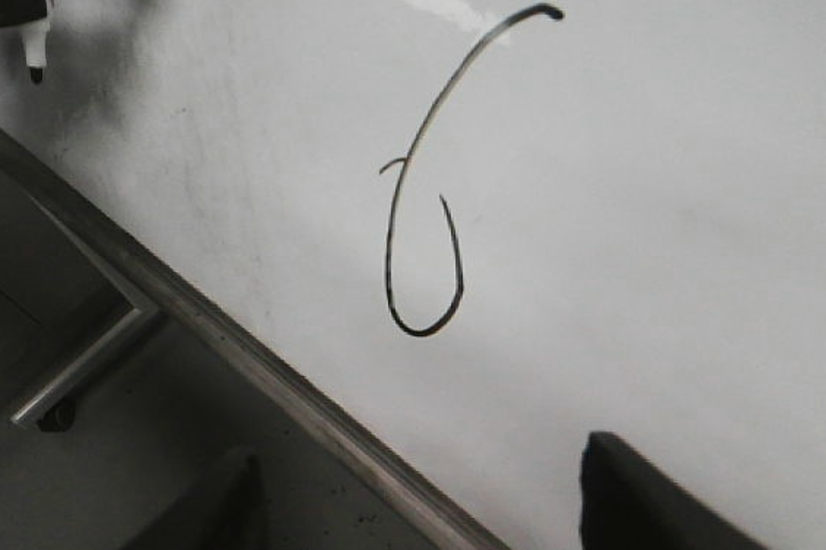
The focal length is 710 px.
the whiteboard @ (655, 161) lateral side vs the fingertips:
Right.
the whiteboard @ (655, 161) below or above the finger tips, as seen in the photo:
Above.
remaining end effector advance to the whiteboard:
9.5 cm.
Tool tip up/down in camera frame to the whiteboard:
Up.
